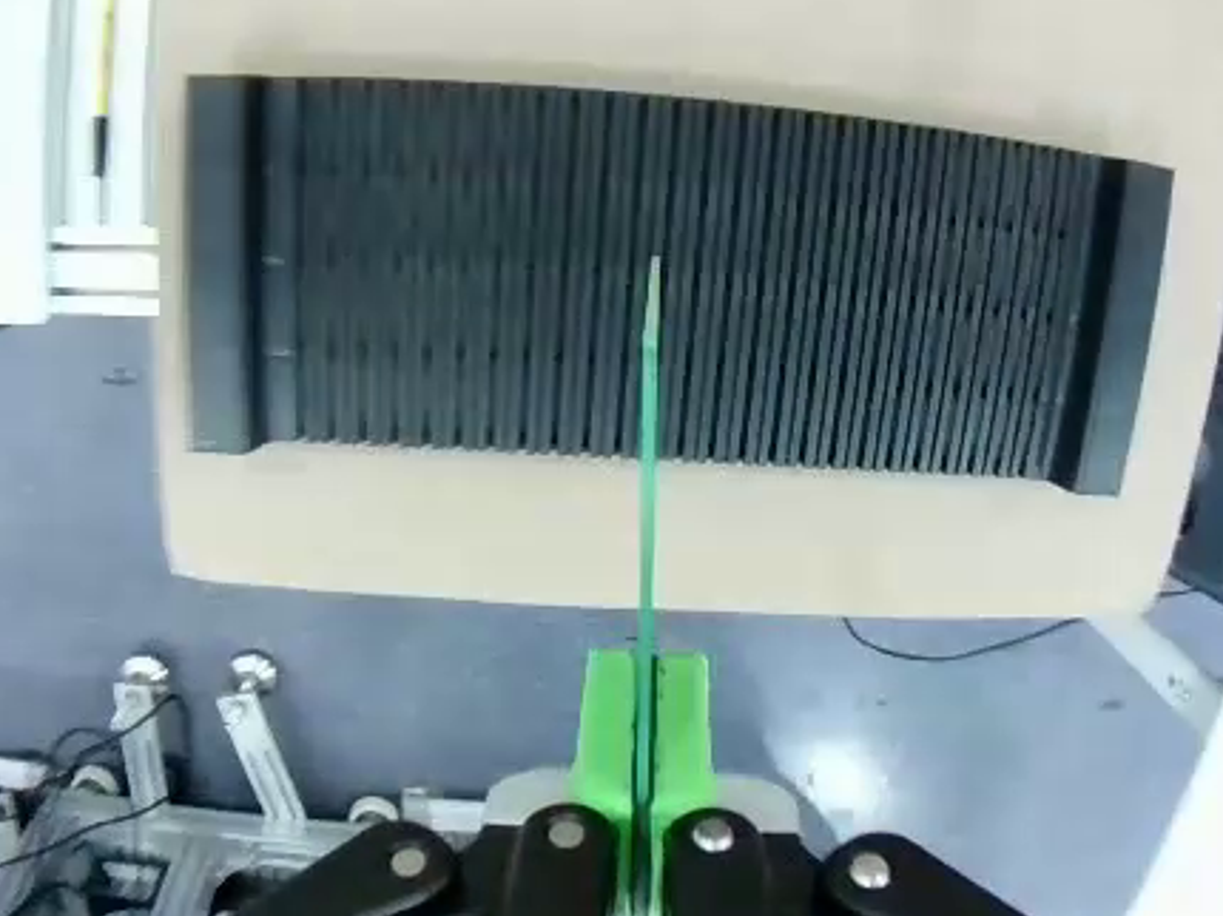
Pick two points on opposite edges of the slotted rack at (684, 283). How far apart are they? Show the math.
True size ≈ 17.6 cm
Opposite edges: (665, 459), (682, 101)
Apparent size = √((682 − 665)² + (459 − 101)²) = 358 px
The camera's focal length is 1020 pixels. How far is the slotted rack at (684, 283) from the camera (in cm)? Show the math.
Depth = focal length × true size ÷ apparent size = 1020 × 17.6 ÷ 358 = 50.1 cm
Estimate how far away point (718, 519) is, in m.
0.55
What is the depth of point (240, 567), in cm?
53.5
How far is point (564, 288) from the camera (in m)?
0.48
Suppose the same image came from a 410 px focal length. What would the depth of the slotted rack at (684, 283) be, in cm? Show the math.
Depth = focal length × true size ÷ apparent size = 410 × 17.6 ÷ 358 = 20.2 cm
